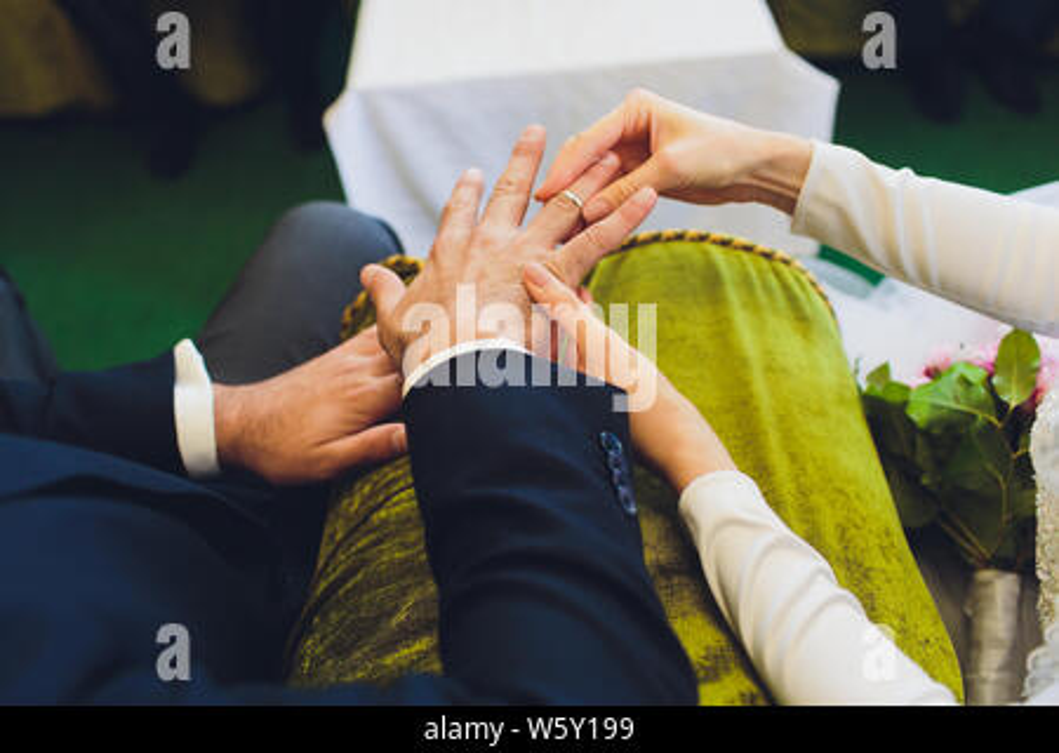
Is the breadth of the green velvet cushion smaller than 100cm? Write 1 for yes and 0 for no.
1
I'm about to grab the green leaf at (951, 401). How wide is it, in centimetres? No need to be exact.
6cm
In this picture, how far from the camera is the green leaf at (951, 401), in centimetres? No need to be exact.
75cm
